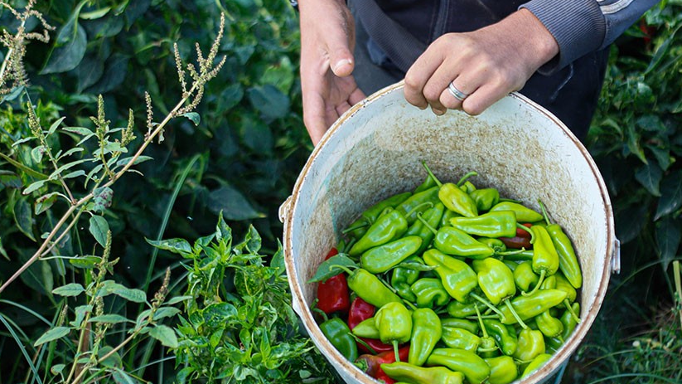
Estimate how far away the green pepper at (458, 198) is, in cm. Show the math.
Endpoints: (439, 188), (478, 214)
Physical size ≈ 13.3 cm
Size in pixels = √((478 - 439)² + (214 - 188)²) = 47 px
Focal length ≈ 810 px
Distance from the camera = focal length · physical size / size in pixels = 810 · 13.3 / 47 = 229.2 cm
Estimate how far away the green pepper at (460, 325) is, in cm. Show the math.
Endpoints: (441, 321), (478, 328)
Physical size ≈ 10.3 cm
Size in pixels = √((478 - 441)² + (328 - 321)²) = 38 px
Distance from the camera = focal length · physical size / size in pixels = 810 · 10.3 / 38 = 219.6 cm
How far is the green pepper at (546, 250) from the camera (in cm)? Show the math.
Endpoints: (540, 224), (544, 276)
Physical size ≈ 14.2 cm
Size in pixels = √((544 - 540)² + (276 - 224)²) = 52 px
Distance from the camera = focal length · physical size / size in pixels = 810 · 14.2 / 52 = 221.2 cm
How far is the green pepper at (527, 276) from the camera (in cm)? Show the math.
Endpoints: (525, 261), (525, 292)
Physical size ≈ 8.4 cm
Size in pixels = 292 - 261 = 31 px
Distance from the camera = focal length · physical size / size in pixels = 810 · 8.4 / 31 = 219.5 cm
